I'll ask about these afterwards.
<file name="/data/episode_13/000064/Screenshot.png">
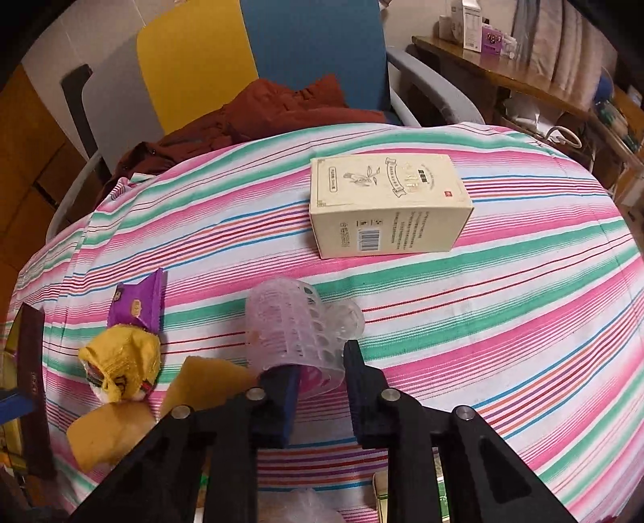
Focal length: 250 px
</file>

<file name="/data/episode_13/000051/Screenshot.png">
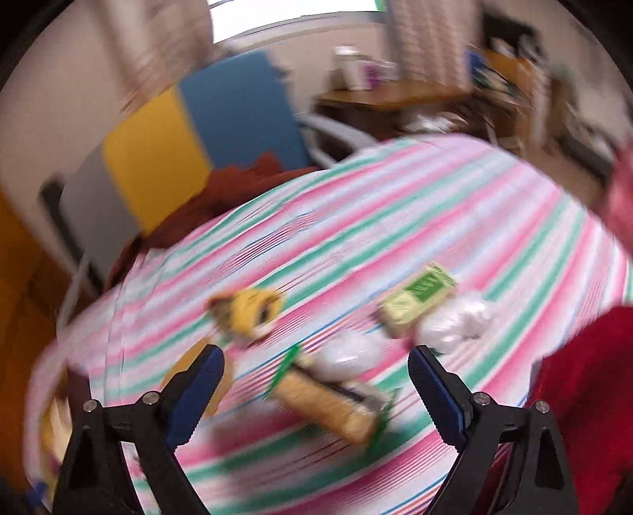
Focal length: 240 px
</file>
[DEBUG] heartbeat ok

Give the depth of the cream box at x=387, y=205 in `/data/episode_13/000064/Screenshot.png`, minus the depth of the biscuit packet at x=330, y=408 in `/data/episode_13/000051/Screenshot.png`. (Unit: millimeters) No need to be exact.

-42 millimeters

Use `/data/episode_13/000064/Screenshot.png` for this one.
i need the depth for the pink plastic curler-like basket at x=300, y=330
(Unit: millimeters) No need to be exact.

109 millimeters

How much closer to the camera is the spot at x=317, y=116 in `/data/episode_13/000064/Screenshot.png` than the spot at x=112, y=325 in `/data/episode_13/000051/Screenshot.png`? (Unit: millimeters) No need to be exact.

83 millimeters

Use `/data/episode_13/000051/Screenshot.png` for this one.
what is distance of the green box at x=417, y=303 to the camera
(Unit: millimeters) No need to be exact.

195 millimeters

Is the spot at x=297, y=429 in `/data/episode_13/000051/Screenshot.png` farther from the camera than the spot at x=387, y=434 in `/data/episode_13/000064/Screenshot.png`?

Yes

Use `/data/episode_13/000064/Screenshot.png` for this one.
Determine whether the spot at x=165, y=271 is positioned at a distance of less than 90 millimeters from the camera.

No

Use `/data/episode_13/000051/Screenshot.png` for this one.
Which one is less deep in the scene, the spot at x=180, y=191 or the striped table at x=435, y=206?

The striped table at x=435, y=206

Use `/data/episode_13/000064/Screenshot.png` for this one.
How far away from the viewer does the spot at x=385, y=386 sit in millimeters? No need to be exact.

86 millimeters

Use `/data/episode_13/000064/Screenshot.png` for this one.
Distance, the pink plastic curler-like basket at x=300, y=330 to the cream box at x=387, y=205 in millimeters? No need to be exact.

79 millimeters

